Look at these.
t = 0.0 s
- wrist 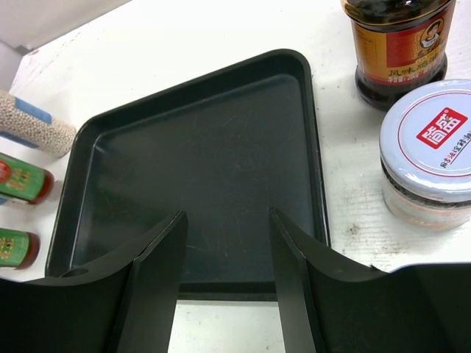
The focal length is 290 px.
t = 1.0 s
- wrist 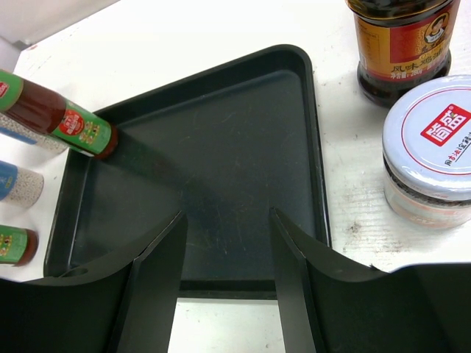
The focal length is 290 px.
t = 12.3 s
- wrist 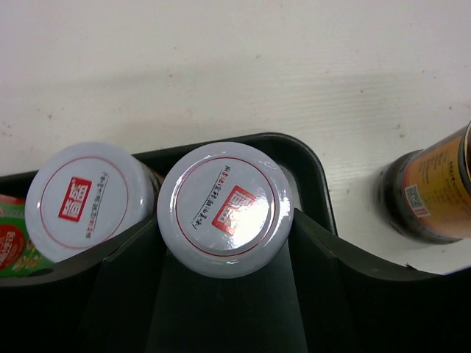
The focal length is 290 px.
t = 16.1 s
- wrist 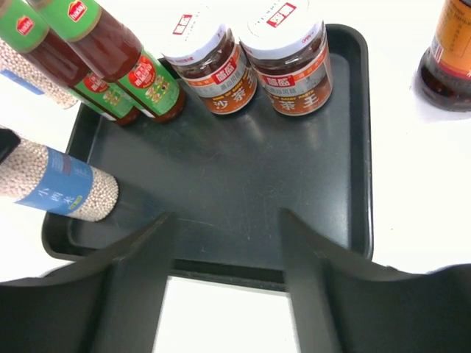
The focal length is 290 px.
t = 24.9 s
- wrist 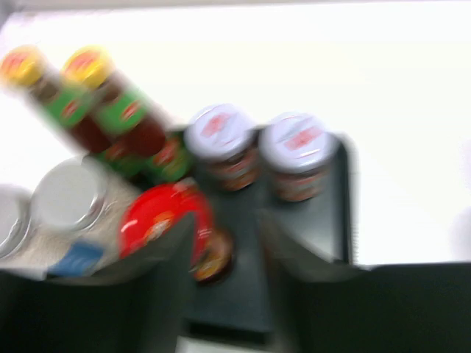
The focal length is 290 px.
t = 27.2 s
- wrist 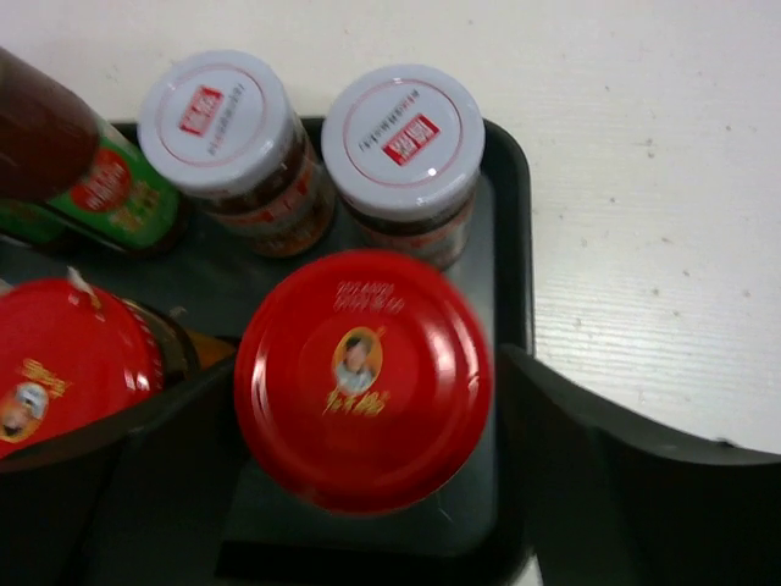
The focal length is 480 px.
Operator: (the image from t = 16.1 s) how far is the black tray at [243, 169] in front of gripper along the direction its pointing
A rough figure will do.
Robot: Around 0.11 metres
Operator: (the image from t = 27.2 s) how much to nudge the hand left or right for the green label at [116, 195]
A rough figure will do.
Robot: Left 0.12 metres
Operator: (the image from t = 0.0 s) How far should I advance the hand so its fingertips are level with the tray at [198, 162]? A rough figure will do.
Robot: Around 0.14 metres
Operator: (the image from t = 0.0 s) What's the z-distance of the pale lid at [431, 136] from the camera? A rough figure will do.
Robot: Around 0.14 metres
